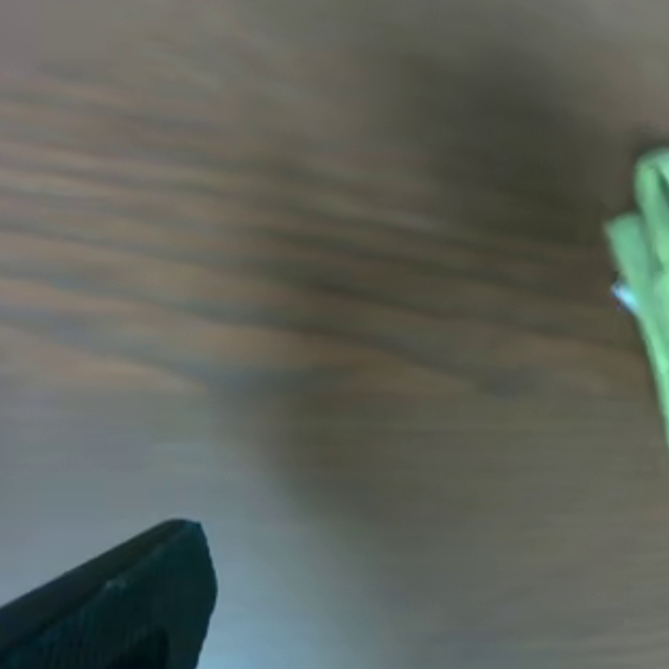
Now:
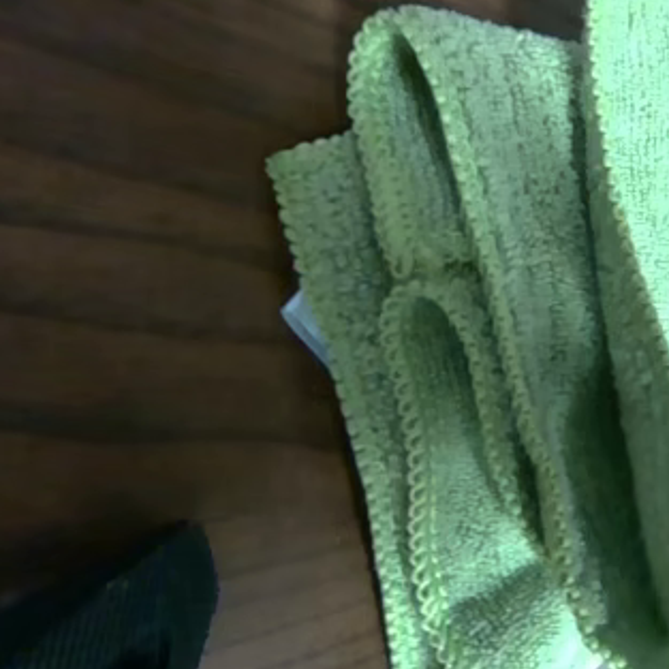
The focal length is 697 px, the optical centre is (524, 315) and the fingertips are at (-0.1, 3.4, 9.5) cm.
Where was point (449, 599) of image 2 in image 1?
out of view
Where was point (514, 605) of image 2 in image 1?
out of view
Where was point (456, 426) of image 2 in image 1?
out of view
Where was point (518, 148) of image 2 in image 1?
out of view
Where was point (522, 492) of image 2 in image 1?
out of view
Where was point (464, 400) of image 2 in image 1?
out of view
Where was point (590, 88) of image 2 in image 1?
out of view
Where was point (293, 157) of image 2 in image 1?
[615, 223]
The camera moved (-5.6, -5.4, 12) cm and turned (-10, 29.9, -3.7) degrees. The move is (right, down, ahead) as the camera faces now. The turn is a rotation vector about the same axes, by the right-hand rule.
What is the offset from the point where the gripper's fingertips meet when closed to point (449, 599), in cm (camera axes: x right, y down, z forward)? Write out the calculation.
In image 1: out of view, so can't triangulate
Depth: about 11.9 cm
Right of the camera = (x - centre x) * depth / focal length = (449 - 524) * 11.9 / 697 = -1.3 cm
Down from the camera = (y - centre y) * depth / focal length = (599 - 315) * 11.9 / 697 = 4.8 cm
From the fingertips = (right, down, depth) - fingertips = (-1.3, 4.8, 11.9) - (-0.1, 3.4, 9.5) = (-1.2, 1.4, 2.4) cm
Between the fingers? no
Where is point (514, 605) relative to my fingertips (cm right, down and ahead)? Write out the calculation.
In image 1: out of view, so can't triangulate
Depth: about 12.7 cm
Right of the camera = (x - centre x) * depth / focal length = (514 - 524) * 12.7 / 697 = -0.2 cm
Down from the camera = (y - centre y) * depth / focal length = (605 - 315) * 12.7 / 697 = 5.3 cm
From the fingertips = (right, down, depth) - fingertips = (-0.2, 5.3, 12.7) - (-0.1, 3.4, 9.5) = (-0.1, 1.9, 3.2) cm
Between the fingers? no
